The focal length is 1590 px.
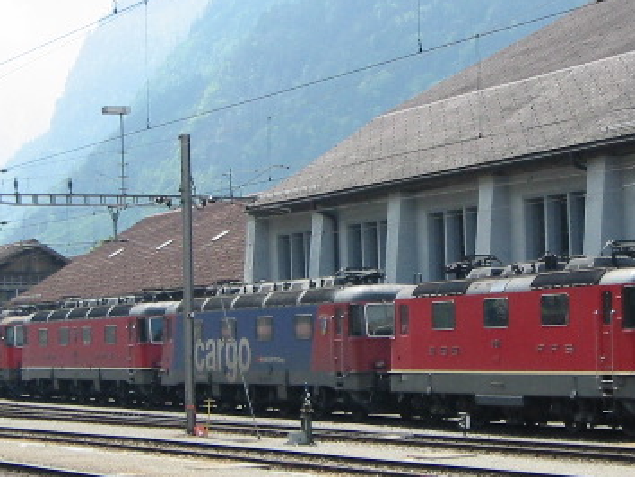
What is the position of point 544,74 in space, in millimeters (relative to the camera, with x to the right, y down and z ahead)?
(6916, -5002, 48216)

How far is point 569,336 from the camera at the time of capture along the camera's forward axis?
30.4 metres

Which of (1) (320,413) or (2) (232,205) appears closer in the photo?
(1) (320,413)

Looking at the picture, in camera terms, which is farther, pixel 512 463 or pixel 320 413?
pixel 320 413

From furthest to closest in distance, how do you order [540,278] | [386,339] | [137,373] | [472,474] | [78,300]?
[78,300] → [137,373] → [386,339] → [540,278] → [472,474]

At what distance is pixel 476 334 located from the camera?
33.1 meters

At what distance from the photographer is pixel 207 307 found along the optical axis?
151ft

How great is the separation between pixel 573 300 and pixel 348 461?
649 cm

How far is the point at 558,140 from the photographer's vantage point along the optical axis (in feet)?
131

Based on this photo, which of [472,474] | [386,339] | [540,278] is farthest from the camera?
[386,339]

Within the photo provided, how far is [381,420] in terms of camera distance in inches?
1564

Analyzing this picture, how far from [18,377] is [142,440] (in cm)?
2882

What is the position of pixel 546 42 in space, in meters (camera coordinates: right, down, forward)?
(7.73, -6.64, 53.44)

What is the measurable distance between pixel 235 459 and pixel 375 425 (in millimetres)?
9845

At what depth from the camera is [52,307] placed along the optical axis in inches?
2354

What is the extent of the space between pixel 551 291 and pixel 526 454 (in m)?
4.50

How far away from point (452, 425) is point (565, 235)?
280 inches

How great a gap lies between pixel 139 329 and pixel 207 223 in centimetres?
1937

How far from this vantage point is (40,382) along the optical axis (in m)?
59.2

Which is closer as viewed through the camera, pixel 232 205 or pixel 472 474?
pixel 472 474

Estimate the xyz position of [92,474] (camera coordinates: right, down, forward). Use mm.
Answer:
(-3540, 3710, 25236)

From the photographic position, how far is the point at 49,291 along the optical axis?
2960 inches

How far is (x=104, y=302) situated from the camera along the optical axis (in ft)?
177
